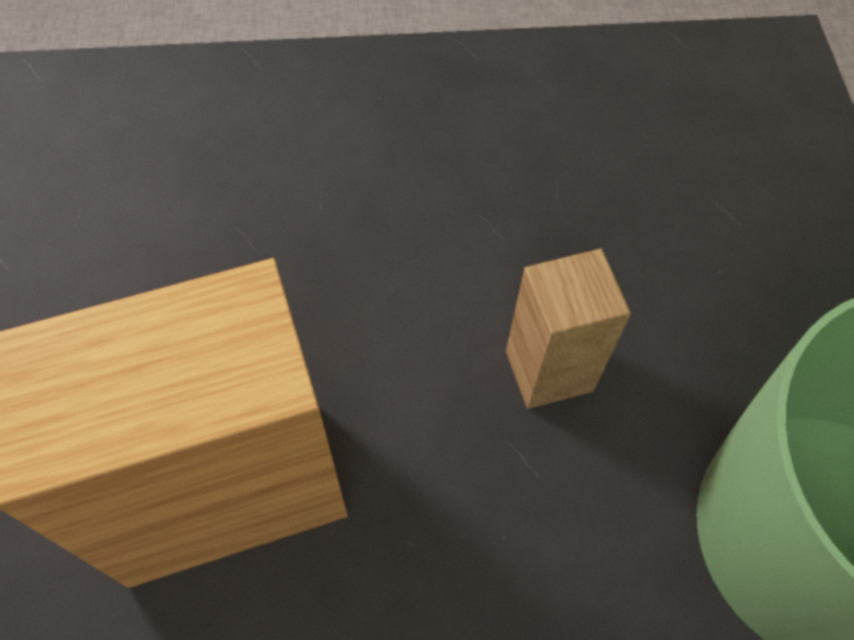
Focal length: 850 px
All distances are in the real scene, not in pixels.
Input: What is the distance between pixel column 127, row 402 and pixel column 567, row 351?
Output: 10.8 inches.
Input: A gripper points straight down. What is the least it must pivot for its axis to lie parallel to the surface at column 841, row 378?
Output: 4 deg.
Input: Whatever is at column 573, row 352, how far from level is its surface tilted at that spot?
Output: 90 deg.
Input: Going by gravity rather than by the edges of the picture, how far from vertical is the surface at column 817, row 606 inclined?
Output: 3 deg.
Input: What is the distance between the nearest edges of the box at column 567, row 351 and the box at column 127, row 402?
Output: 5.8 inches.
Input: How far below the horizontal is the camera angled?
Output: 62 deg.
